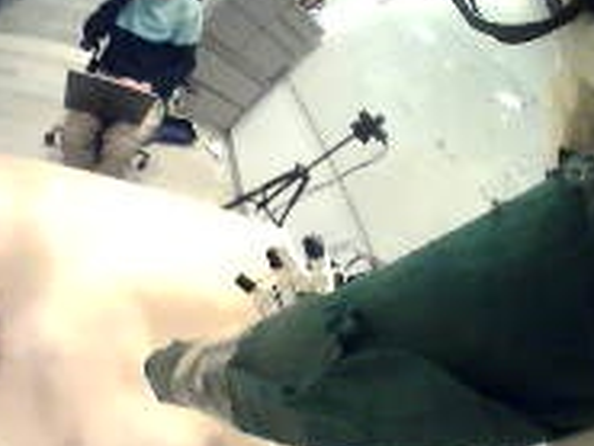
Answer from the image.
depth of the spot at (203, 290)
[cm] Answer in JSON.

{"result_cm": 52.9}

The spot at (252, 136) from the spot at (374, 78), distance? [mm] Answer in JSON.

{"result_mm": 1110}

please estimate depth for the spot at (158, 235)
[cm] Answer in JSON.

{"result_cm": 51.0}

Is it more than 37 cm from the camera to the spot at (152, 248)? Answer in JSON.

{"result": true}

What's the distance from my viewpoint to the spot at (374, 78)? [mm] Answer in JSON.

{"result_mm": 1470}

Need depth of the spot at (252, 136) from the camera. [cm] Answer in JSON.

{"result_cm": 210.3}

